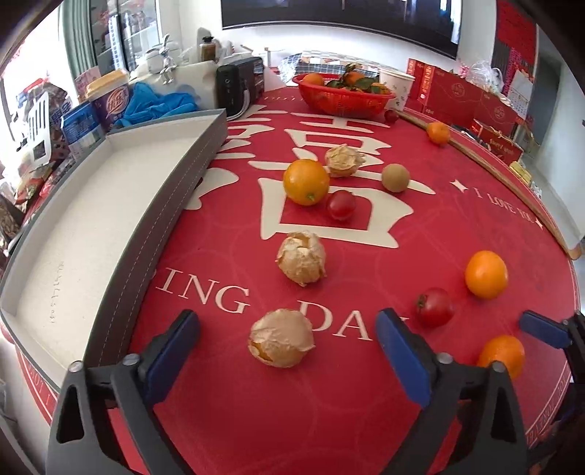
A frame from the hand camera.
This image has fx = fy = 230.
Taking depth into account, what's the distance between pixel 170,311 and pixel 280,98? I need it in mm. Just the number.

403

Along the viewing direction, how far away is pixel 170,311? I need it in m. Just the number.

0.118

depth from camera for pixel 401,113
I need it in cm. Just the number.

31.9

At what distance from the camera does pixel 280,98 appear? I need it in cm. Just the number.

35.5

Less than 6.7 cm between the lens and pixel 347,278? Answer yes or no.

no

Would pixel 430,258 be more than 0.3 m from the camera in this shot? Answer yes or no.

no

